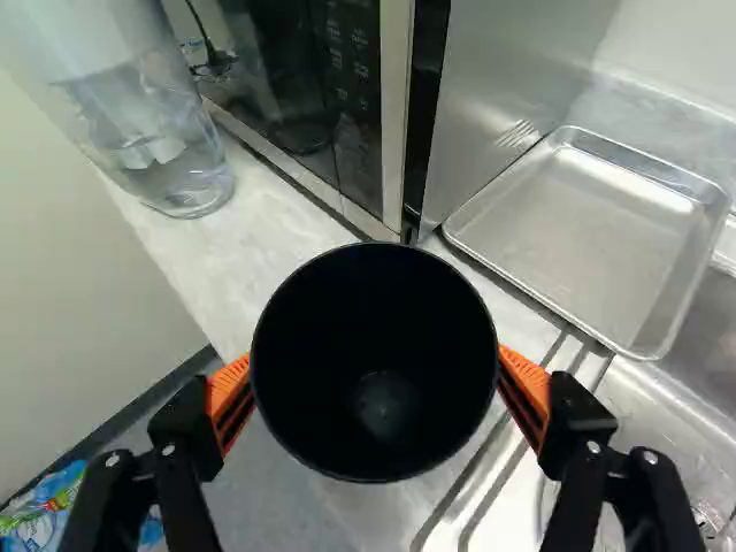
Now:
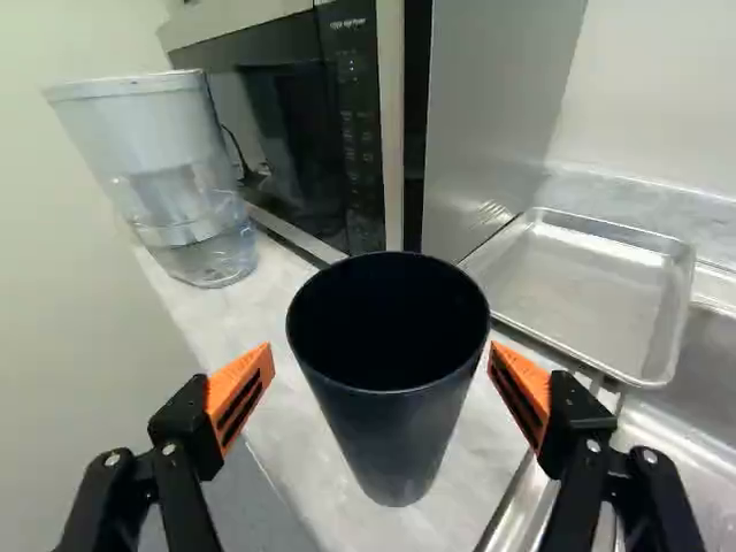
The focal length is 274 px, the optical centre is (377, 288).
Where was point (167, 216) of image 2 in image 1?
[117, 134]
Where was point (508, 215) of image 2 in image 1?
[536, 136]
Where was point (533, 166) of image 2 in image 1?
[578, 68]
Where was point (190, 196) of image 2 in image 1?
[139, 103]
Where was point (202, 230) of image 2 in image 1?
[164, 150]
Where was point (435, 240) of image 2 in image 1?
[442, 181]
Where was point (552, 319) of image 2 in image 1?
[557, 273]
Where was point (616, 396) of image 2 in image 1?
[604, 359]
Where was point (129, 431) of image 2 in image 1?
[139, 338]
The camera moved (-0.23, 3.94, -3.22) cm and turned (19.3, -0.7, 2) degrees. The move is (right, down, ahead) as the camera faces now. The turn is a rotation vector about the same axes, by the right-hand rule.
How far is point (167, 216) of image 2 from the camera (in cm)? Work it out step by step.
Match in image 1: (117, 134)
Lens distortion: too large to triangulate
Depth by eye ≈ 33.5 cm
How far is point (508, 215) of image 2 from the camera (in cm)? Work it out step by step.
Match in image 1: (536, 136)
Lens distortion: small
With the camera's turn undone = (536, 136) rotated by (-19.3, 0.7, -2) degrees = (518, 236)
Disparity in y = 236 - 215 = 21 px
Pixels from centre = 236 - 288 = -52 px
Depth = (focal length × move down - pixels from centre × move ahead) / disparity = (274 × 3.94 - (-52) × (-3.22)) / 21 = (1079.56 - 167.44) / 21 = 912.12 / 21 = 43.4 cm
